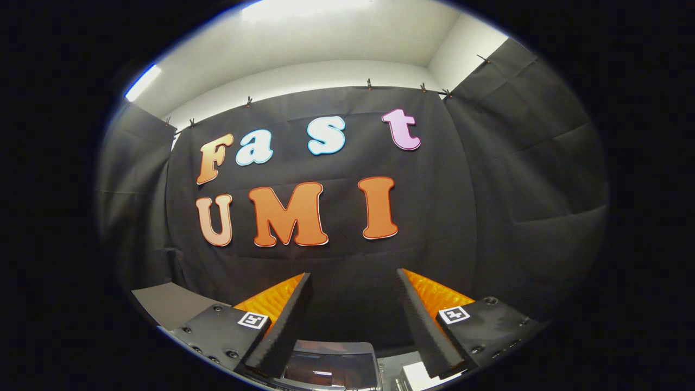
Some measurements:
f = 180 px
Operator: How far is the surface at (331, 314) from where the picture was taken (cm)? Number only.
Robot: 69.3
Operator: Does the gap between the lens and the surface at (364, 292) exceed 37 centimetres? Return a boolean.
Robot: True
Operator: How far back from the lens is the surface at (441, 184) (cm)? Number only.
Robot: 82.0
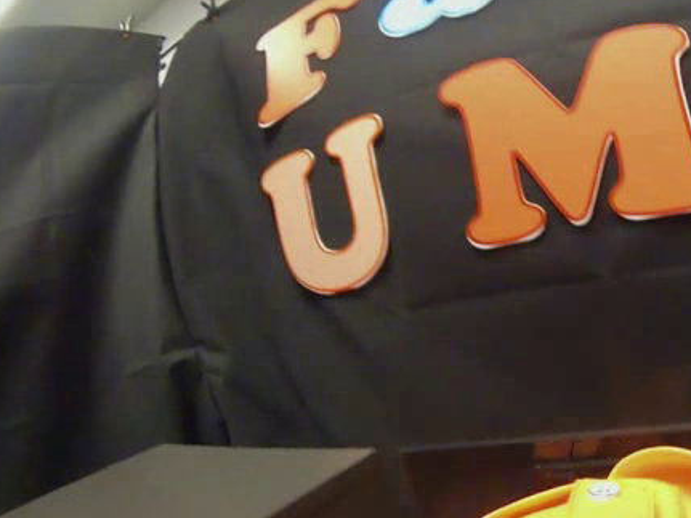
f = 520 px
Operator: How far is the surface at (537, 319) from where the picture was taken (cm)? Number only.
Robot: 65.1
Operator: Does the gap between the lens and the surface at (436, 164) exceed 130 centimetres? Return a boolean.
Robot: False
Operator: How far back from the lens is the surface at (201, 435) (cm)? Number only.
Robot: 110.5
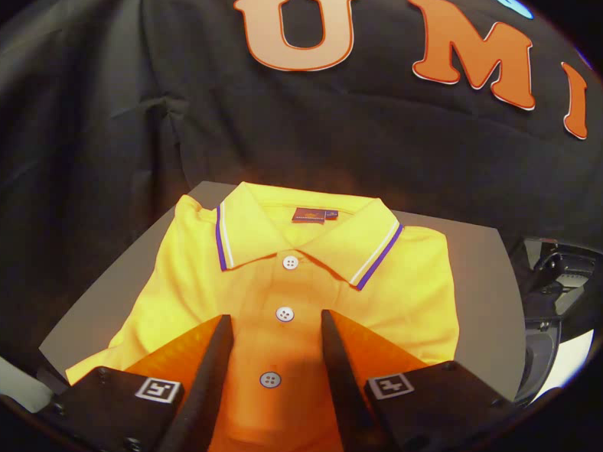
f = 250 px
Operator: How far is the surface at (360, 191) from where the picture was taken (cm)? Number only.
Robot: 69.8
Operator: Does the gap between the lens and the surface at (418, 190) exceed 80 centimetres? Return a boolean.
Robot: False
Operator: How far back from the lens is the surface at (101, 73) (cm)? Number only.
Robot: 32.8
